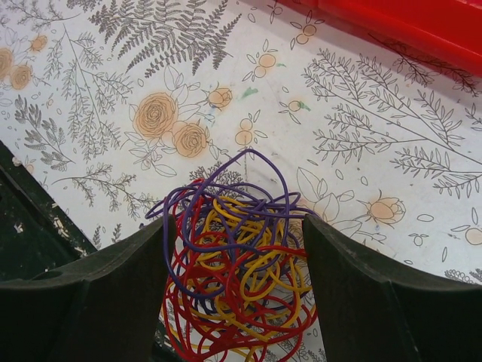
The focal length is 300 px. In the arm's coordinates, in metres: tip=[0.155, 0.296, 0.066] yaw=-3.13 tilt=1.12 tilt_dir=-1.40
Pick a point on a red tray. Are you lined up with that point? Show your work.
Red tray: pixel (444, 28)
Spot straight below the gripper: (254, 226)
Offset right in the image ≈ 0.107 m
Offset up in the image ≈ 0.098 m
Image right, in the arm's axes = (cos(yaw), sin(yaw)) = (cos(-3.13), sin(-3.13)) = (-1.000, -0.012)
Image up, in the arm's axes = (-sin(yaw), cos(yaw)) = (0.012, -1.000)
Move = offset right · image right + offset up · image up = 0.107 · (-1.000, -0.012) + 0.098 · (0.012, -1.000) = (-0.106, -0.099) m
New position = tip + move = (0.155, 0.296) + (-0.106, -0.099) = (0.049, 0.197) m
Length of the move = √((-0.106)² + (-0.099)²) = 0.145 m
Lined up (within 0.02 m)? 0.145 ≥ 0.02, so no
